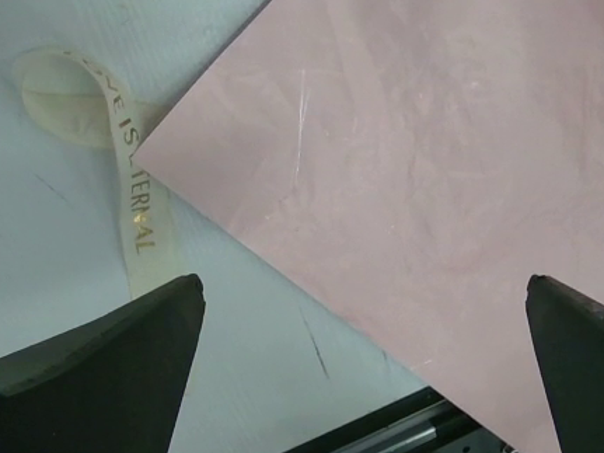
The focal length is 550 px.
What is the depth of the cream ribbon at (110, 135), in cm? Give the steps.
Physical span ≈ 11.2 cm
Endpoints: (61, 49), (179, 257)
Apparent span = √((179 − 61)² + (257 − 49)²) = 239 px
Depth = focal length × physical span / apparent span = 550 × 11.2 / 239 = 25.8 cm
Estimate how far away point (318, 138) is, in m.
0.291
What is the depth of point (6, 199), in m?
0.254
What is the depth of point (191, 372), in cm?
32.0
